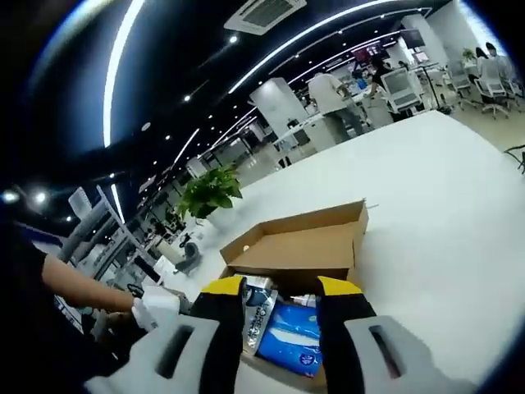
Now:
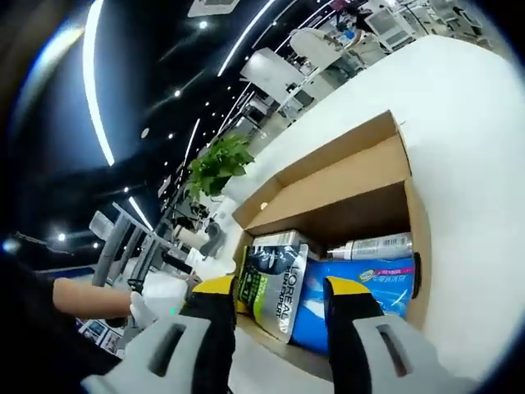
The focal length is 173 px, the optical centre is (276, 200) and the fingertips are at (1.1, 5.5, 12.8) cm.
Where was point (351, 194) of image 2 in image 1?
[312, 267]
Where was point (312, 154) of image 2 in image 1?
[292, 218]
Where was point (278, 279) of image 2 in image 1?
[252, 310]
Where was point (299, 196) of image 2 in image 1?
[276, 251]
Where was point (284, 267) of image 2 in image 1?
[258, 302]
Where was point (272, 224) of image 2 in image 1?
[252, 269]
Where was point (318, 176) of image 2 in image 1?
[294, 237]
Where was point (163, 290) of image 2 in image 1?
[162, 302]
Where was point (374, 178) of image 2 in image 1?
[332, 259]
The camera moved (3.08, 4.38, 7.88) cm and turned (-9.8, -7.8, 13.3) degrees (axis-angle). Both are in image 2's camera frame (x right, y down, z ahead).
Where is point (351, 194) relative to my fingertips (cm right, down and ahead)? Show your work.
In image 1: (312, 267)
Lens distortion: too large to triangulate
Depth ≈ 15.1 cm
Right of the camera ≈ 7.0 cm
Down from the camera ≈ -0.5 cm
Offset = (right, down, depth) - fingertips = (7.0, -0.5, 15.1) - (1.1, 5.5, 12.8) = (5.9, -6.0, 2.3) cm
Between the fingers? no
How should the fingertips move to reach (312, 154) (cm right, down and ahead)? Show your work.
In image 1: (292, 218)
Lens distortion: small
Without the rotation = (292, 218) rotated by (9.8, 7.8, -13.3) degrees = (316, 182)
Shift in y = 182 - 154 = 28 px
Pixels from centre = 182 - 200 = -18 px
Depth = (focal length · move down - pixels from centre · move ahead) / shift = (173 · 4.38 - (-18) · 7.88) / 28 = (757.74 - (-141.84)) / 28 = 899.58 / 28 = 32.1 cm
Right of the camera ≈ 6.9 cm
Down from the camera ≈ -8.8 cm
Offset = (right, down, depth) - fingertips = (6.9, -8.8, 32.1) - (1.1, 5.5, 12.8) = (5.8, -14.3, 19.3) cm
Between the fingers? no
